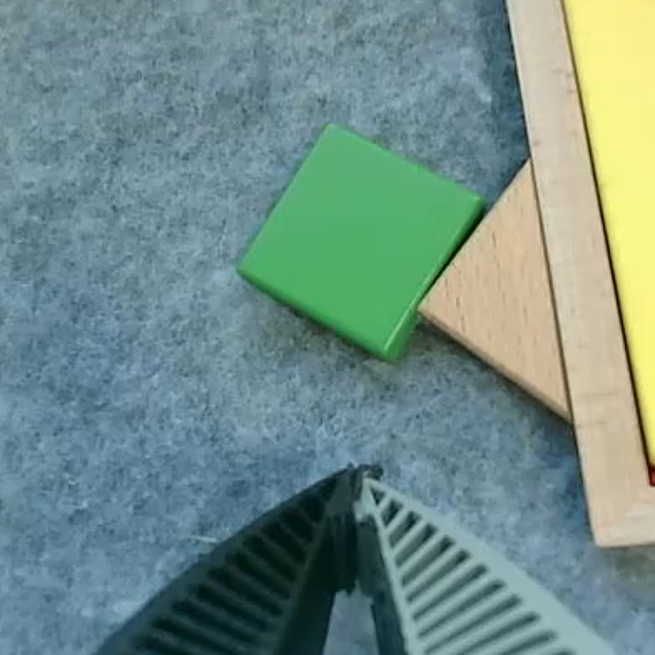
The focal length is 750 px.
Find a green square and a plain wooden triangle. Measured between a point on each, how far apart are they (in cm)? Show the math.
Green square: at (360, 241), depth: about 14.5 cm
Plain wooden triangle: at (508, 304), depth: about 13.7 cm
Difference in the image plane: about 3.0 cm
Depth difference = 14.5 - 13.7 = 0.8 cm
Straight-line distance = sqrt(difference in the image plane^2 + depth difference^2) = sqrt(3.0^2 + 0.8^2) = 3.1 cm
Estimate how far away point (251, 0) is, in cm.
17.5
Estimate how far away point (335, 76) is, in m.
0.165
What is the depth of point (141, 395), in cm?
16.4
